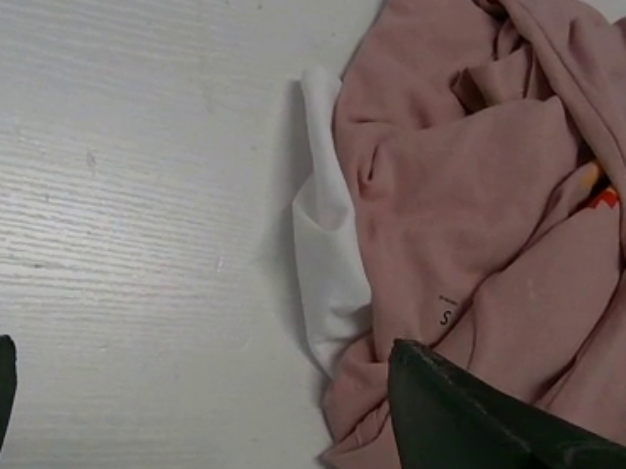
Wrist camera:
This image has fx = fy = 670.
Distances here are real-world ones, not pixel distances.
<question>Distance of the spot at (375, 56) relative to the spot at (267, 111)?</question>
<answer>Looks like 0.063 meters.</answer>
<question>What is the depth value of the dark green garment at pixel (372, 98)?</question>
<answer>I can't find the dark green garment in this picture.</answer>
